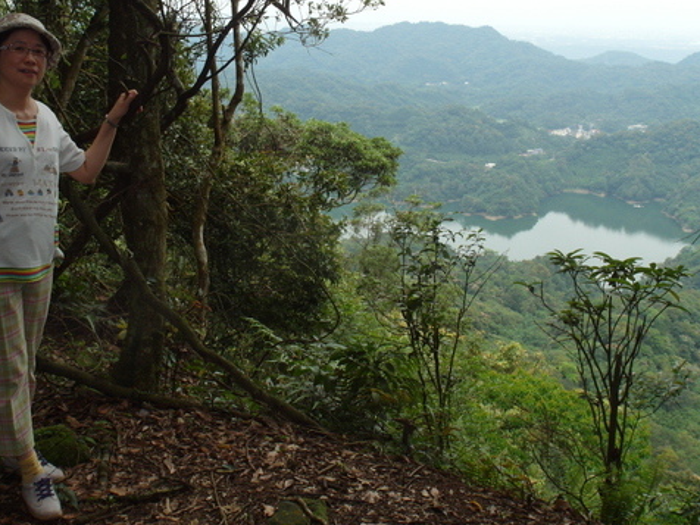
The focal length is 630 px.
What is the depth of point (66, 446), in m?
2.158
